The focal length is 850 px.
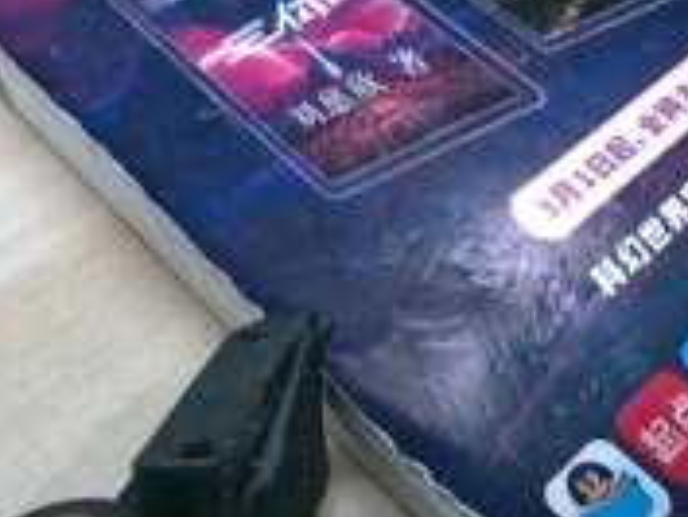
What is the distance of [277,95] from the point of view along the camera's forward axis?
0.437 feet

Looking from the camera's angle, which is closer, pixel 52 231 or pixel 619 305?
pixel 619 305

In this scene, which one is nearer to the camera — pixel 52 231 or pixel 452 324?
pixel 452 324

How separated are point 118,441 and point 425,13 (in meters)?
0.09

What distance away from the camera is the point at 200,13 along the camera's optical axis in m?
0.15

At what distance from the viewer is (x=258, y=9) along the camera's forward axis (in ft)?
0.48

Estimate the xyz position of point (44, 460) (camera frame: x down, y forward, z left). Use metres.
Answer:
(0.027, 0.115, 0.038)

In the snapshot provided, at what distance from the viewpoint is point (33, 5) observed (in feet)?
0.48

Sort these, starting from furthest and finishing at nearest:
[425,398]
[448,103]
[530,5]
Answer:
[530,5] → [448,103] → [425,398]

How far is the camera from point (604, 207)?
0.366ft

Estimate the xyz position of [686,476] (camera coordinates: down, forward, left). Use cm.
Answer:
(2.4, 8.8, -3.8)

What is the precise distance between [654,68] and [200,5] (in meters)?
0.08

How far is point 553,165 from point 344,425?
4.8 centimetres

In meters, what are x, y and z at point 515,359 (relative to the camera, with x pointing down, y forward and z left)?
(0.012, 0.097, -0.020)

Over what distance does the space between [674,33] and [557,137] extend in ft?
0.14

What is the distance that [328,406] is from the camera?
99mm

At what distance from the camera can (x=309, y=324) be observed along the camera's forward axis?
0.09 metres

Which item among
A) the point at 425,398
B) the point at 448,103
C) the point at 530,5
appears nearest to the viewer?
the point at 425,398

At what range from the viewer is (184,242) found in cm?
12.3

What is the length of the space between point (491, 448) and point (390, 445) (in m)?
0.01

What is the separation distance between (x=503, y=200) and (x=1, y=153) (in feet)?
0.27

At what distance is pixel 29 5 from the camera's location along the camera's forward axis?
0.15 metres

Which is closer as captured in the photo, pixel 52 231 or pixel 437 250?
pixel 437 250
